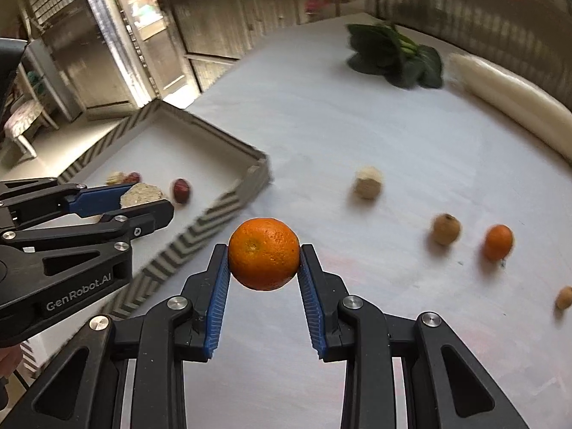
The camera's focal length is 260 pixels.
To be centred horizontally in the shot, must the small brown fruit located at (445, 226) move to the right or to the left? Left.
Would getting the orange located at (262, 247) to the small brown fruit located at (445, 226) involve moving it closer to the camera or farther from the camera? Farther.
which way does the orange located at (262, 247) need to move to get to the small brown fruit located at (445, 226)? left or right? Right.
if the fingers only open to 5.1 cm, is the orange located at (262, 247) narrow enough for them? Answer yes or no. Yes.
